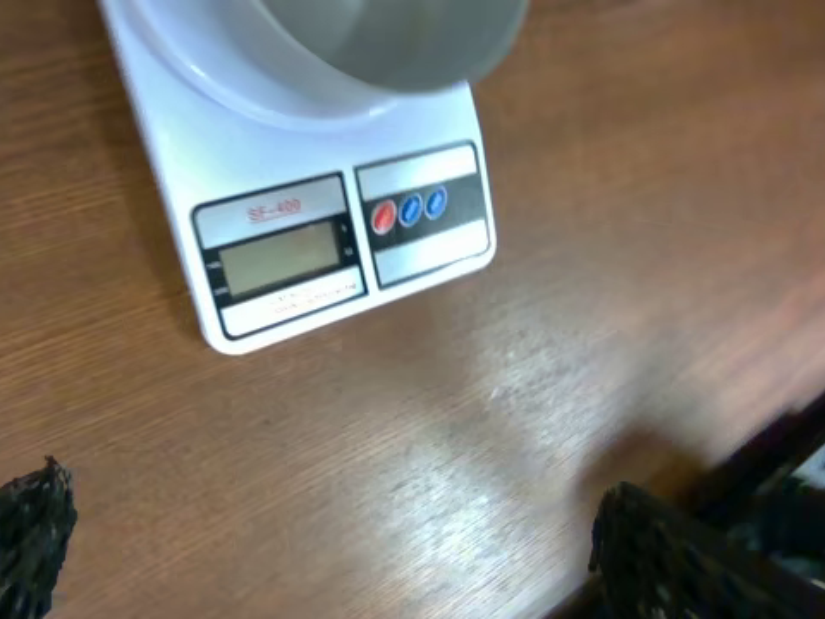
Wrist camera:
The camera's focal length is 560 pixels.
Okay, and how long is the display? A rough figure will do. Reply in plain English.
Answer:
The true length of the display, not its pixel size, is 5 centimetres.
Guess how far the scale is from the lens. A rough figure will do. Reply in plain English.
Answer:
Relative to the camera, the scale sits at a depth of 24 centimetres.
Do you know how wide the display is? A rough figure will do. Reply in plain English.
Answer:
The span of the display from edge to edge is 2 centimetres.
